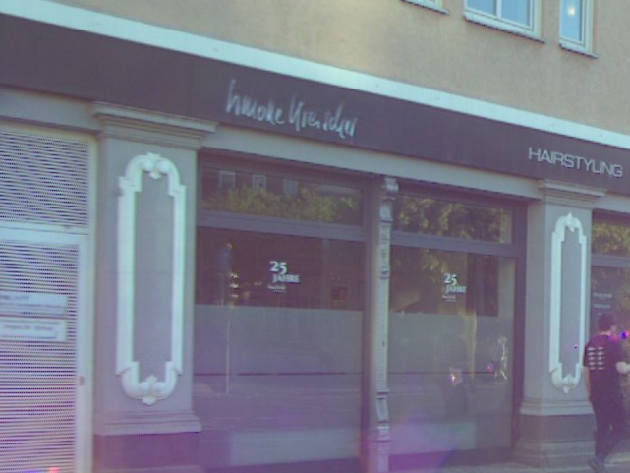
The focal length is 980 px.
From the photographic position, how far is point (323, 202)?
12.1m

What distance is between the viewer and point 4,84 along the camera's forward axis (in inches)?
335

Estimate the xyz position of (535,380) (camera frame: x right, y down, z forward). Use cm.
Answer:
(255, 160, 1112)

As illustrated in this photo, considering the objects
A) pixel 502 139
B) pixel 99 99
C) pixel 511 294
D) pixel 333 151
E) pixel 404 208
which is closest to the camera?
pixel 99 99

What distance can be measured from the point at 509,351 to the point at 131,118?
5149mm

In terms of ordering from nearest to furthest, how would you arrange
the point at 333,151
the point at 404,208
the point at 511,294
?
the point at 333,151
the point at 511,294
the point at 404,208

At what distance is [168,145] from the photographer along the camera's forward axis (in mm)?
9042

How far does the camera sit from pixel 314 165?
10.0 m

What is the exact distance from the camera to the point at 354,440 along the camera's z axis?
10186 mm

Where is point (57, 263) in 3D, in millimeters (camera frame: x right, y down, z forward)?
(-2066, 237, 8744)

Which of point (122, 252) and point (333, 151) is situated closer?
point (122, 252)

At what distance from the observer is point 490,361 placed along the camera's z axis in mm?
11076

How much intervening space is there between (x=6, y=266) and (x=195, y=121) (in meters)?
1.93

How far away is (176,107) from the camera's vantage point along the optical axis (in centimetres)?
906

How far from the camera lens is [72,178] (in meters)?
8.85

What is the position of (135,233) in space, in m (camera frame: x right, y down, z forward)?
(-1.46, 0.00, 8.81)

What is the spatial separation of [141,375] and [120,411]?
338 mm

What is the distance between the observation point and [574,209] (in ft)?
37.3

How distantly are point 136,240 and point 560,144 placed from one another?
508cm

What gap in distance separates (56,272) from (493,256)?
16.9ft

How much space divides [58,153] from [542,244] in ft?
17.4

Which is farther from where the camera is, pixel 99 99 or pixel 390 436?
pixel 390 436
